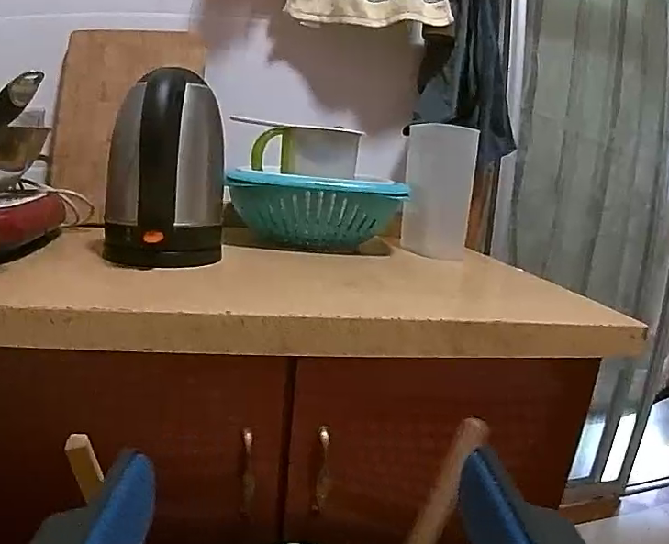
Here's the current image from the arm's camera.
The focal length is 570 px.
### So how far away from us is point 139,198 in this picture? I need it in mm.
Roughly 593 mm

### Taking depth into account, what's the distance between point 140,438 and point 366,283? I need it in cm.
Roughly 31 cm

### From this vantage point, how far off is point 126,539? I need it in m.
Roughly 0.10 m

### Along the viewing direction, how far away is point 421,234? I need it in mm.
Roughly 903 mm

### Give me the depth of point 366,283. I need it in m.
Roughly 0.65 m

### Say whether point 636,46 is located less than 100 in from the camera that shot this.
Yes

